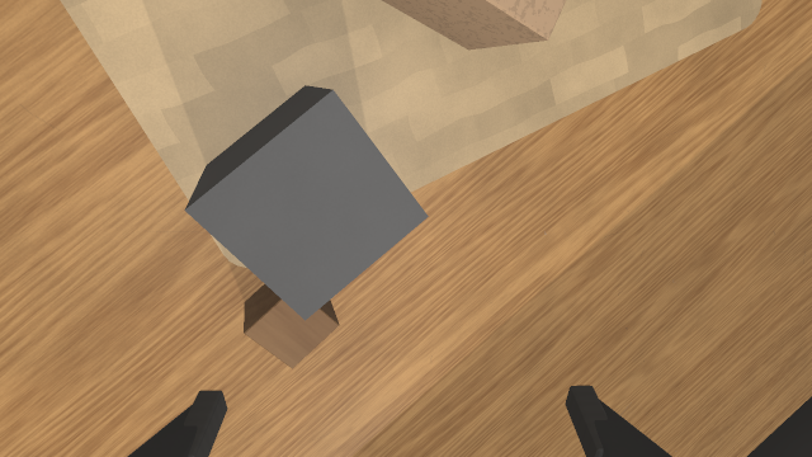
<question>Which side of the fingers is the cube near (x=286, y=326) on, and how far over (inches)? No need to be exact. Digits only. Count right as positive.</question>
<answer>-2</answer>
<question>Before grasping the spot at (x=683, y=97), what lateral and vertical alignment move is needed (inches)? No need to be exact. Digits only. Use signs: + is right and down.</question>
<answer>[+7, -1]</answer>
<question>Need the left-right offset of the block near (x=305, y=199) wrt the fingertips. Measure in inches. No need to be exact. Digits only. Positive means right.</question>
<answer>-1</answer>
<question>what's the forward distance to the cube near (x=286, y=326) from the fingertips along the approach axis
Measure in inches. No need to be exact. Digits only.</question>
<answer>3</answer>
